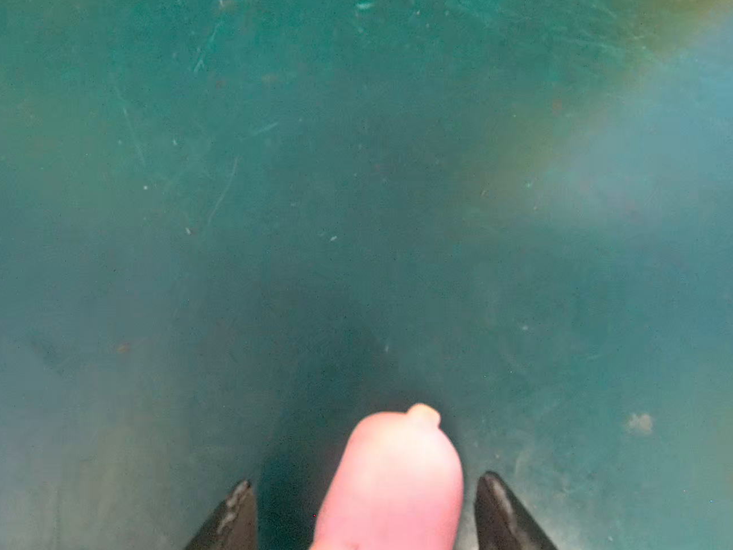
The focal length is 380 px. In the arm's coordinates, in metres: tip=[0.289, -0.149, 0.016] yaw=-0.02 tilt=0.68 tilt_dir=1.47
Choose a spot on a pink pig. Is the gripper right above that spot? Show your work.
Pink pig: pixel (389, 495)
Where the gripper would land: (359, 496)
Gap right in the picture: about 0.006 m
Gap up in the picture: about 0.003 m
Picture right, in the arm's axes = (cos(yaw), sin(yaw)) = (cos(-0.02), sin(-0.02)) = (1.000, -0.020)
Picture up, in the arm's axes = (-sin(yaw), cos(yaw)) = (0.020, 1.000)
Move = gap right * picture right + gap up * picture up = 0.006 * (1.000, -0.020) + 0.003 * (0.020, 1.000) = (0.006, 0.003) m
New position = tip + move = (0.289, -0.149) + (0.006, 0.003) = (0.295, -0.146) m
Length of the move = sqrt(0.006^2 + 0.003^2) = 0.007 m
Lined up (within 0.02 m)? 0.007 < 0.02, so yes
